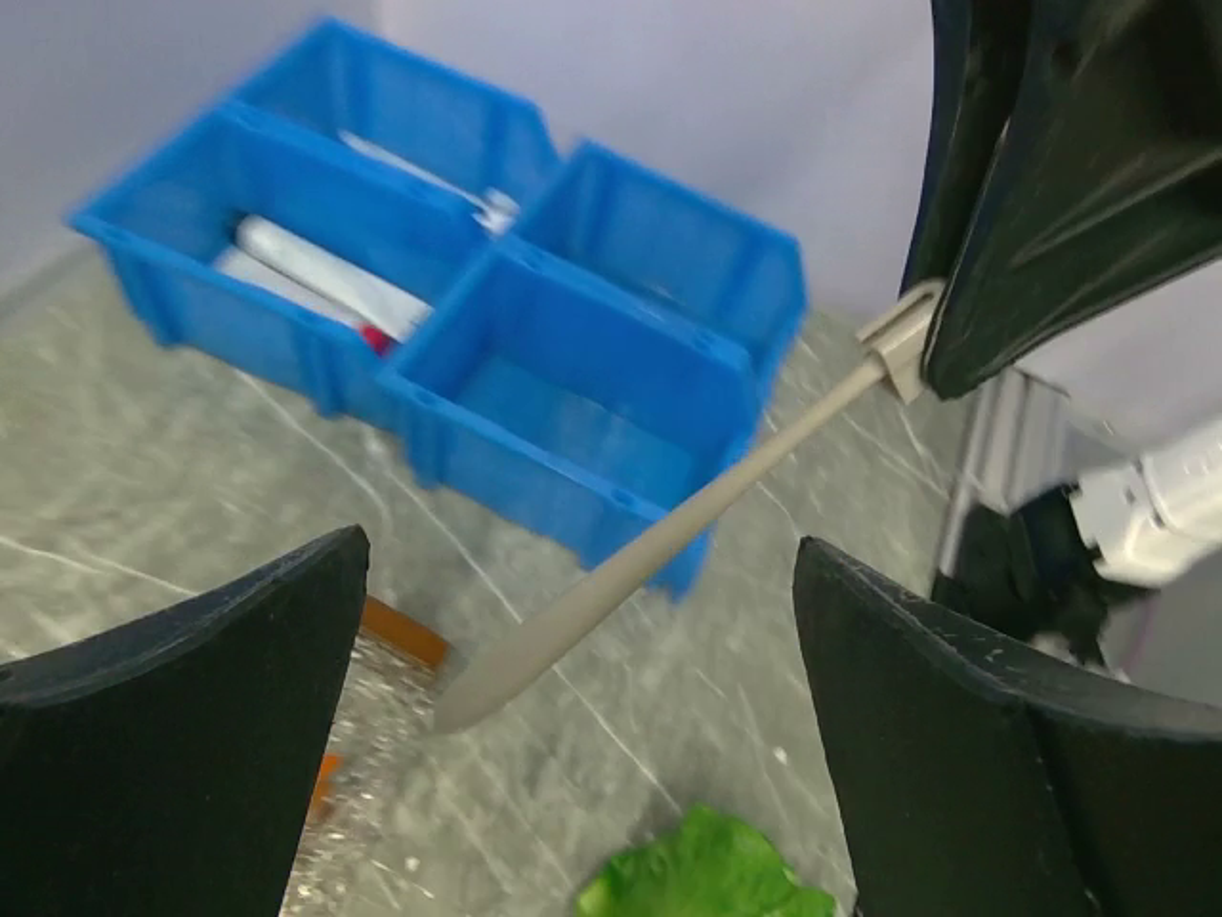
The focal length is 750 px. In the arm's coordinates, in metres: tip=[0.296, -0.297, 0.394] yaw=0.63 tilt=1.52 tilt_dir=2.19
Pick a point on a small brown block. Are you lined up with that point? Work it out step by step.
Small brown block: pixel (392, 629)
Going straight down, the gripper lands at: (489, 854)
Gap right in the image: about -0.070 m
Gap up in the image: about 0.099 m
Image right, in the arm's axes = (cos(yaw), sin(yaw)) = (cos(0.63), sin(0.63)) = (0.808, 0.589)
Image up, in the arm's axes = (-sin(yaw), cos(yaw)) = (-0.589, 0.808)
Move = gap right * image right + gap up * image up = -0.070 * (0.808, 0.589) + 0.099 * (-0.589, 0.808) = (-0.115, 0.039) m
New position = tip + move = (0.296, -0.297) + (-0.115, 0.039) = (0.181, -0.258) m
Length of the move = sqrt((-0.115)^2 + 0.039^2) = 0.121 m
Lined up (within 0.02 m)? 0.121 >= 0.02, so no
